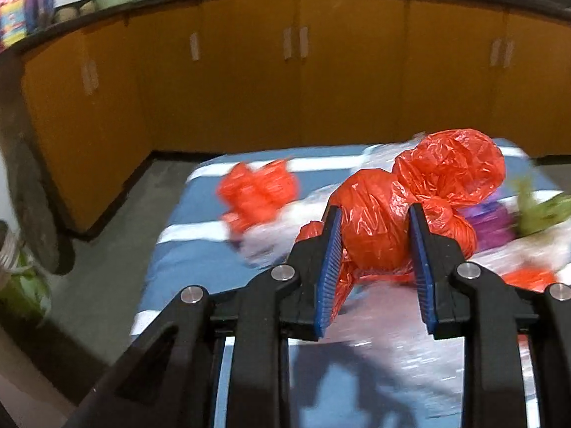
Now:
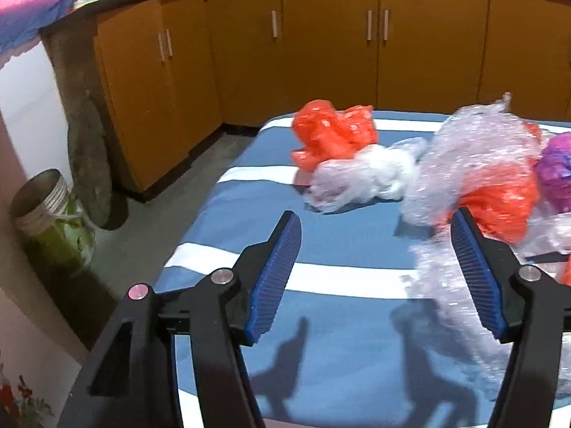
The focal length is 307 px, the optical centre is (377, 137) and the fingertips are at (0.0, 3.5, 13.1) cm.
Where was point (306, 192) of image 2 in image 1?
[240, 250]
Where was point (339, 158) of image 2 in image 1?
[263, 222]
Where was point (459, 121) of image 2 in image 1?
[373, 166]
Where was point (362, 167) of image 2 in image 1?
[286, 227]
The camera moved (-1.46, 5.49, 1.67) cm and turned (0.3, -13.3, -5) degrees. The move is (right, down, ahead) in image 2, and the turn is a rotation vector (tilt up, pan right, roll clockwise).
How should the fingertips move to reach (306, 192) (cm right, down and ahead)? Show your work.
In image 1: (240, 250)
Lens distortion: too large to triangulate
Depth by eye: about 28.1 cm
Right of the camera: about -6.7 cm
Down from the camera: about 5.2 cm
From the fingertips = (right, down, depth) - fingertips = (-6.7, 5.2, 28.1) - (0.0, 3.5, 13.1) = (-6.7, 1.7, 15.0) cm
Would closing now pinch that exact spot? no
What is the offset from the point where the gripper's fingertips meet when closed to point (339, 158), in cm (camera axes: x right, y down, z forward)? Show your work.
In image 1: (263, 222)
Lens distortion: too large to triangulate
Depth by eye: about 26.4 cm
Right of the camera = (x - centre x) * depth / focal length = (339 - 377) * 26.4 / 307 = -3.3 cm
Down from the camera = (y - centre y) * depth / focal length = (158 - 137) * 26.4 / 307 = 1.8 cm
From the fingertips = (right, down, depth) - fingertips = (-3.3, 1.8, 26.4) - (0.0, 3.5, 13.1) = (-3.3, -1.7, 13.3) cm
Would closing now pinch that exact spot? no
